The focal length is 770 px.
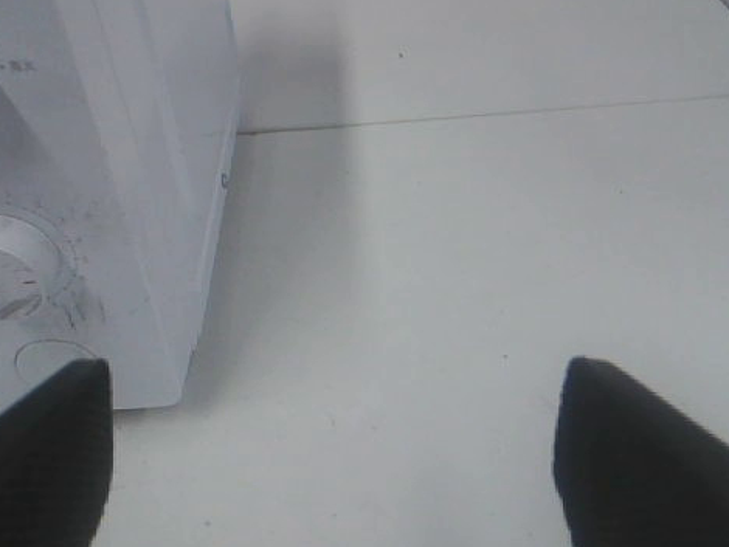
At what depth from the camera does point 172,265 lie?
33.1cm

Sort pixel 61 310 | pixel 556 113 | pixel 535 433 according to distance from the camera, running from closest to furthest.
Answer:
pixel 61 310
pixel 535 433
pixel 556 113

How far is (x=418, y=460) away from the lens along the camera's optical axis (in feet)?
1.10

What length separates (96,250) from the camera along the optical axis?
28.1 cm

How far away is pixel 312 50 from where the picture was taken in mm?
633

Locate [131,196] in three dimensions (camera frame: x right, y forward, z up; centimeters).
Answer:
(-8.5, 27.8, 2.8)

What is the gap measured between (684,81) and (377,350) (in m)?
0.34

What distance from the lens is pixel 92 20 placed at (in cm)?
24.5

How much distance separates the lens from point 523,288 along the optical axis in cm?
41.1

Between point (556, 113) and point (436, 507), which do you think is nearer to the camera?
point (436, 507)

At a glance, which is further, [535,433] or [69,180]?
[535,433]

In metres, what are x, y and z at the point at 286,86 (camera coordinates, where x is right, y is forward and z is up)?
(-0.061, 0.588, 0.145)

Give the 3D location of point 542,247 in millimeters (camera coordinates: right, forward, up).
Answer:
(99, 435, 15)

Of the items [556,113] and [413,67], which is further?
[413,67]

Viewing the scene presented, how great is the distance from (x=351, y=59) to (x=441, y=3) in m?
0.13

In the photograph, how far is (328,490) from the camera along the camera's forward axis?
32.8 cm

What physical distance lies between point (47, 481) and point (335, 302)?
12.44 inches

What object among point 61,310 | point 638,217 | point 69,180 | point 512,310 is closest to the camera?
point 69,180

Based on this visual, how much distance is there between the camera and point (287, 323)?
1.312ft

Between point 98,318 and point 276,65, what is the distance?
0.36 metres

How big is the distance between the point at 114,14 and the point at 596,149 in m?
0.34

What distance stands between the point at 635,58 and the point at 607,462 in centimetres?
54.8

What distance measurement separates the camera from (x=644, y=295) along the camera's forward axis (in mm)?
405
